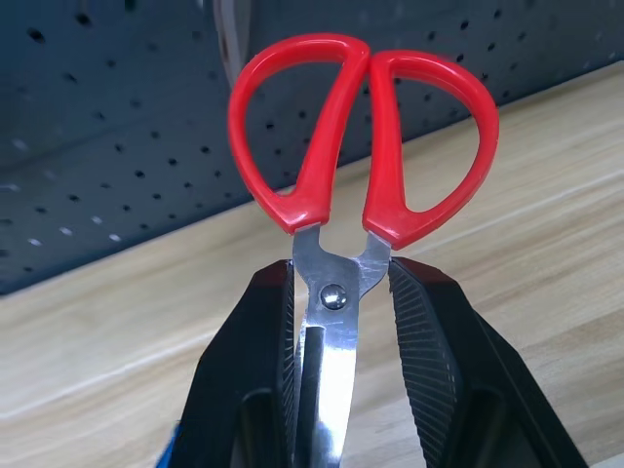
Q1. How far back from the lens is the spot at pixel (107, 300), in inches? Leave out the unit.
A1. 11

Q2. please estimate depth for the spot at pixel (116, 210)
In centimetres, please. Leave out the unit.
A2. 31

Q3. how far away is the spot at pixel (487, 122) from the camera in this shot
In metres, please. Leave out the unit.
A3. 0.11

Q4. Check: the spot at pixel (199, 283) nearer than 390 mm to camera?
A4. Yes

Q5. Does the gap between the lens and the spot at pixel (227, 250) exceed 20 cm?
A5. Yes

